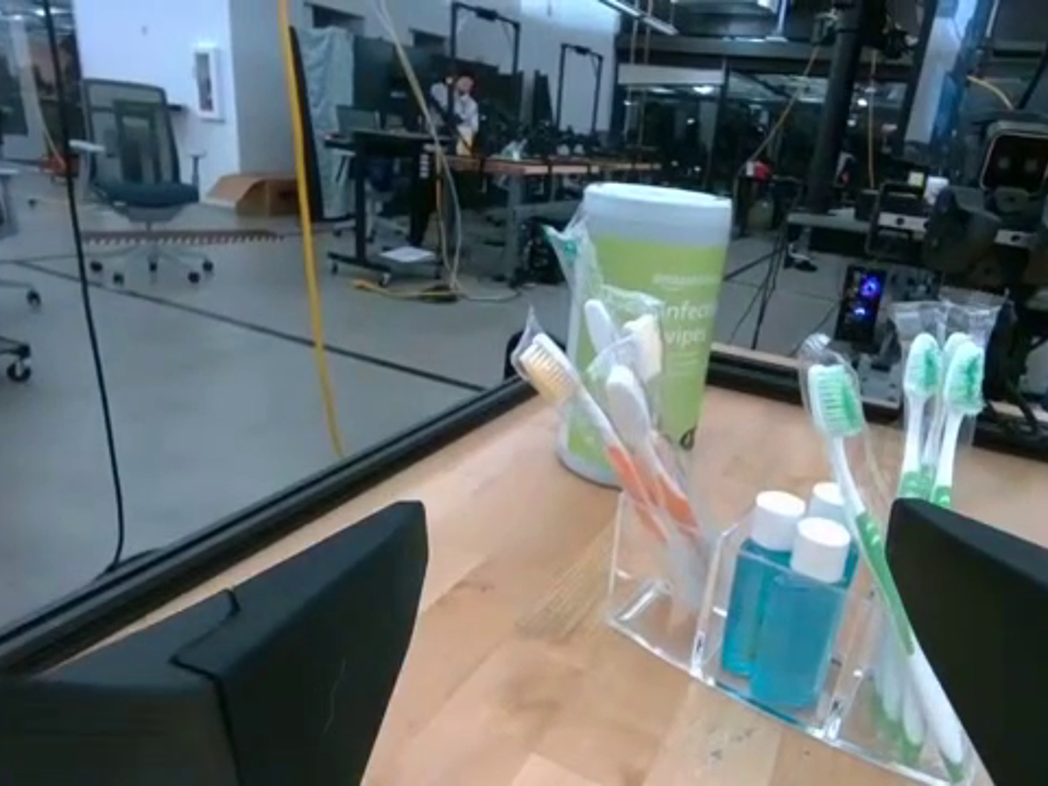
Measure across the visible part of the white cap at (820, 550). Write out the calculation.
Real size ≈ 2.6 cm
Opposite edges: (814, 580), (827, 520)
Size in pixels = √((827 − 814)² + (580 − 520)²) = 61 px
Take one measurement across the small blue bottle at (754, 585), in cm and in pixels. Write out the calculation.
Real size ≈ 9.2 cm
Opposite edges: (727, 670), (784, 493)
Size in pixels = √((784 − 727)² + (670 − 493)²) = 186 px
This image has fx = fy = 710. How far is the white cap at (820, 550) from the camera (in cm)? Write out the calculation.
Distance from the camera = focal length × real size / size in pixels = 710 × 2.6 / 61 = 30.3 cm
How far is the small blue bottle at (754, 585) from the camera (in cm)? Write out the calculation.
Distance from the camera = focal length × real size / size in pixels = 710 × 9.2 / 186 = 35.1 cm
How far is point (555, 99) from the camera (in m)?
5.305
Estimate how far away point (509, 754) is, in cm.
29.7
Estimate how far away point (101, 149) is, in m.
4.114
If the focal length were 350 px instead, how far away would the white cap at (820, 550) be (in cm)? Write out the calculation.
Distance from the camera = focal length × real size / size in pixels = 350 × 2.6 / 61 = 14.9 cm
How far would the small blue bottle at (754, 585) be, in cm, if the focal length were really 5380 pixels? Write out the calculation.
Distance from the camera = focal length × real size / size in pixels = 5380 × 9.2 / 186 = 266.1 cm
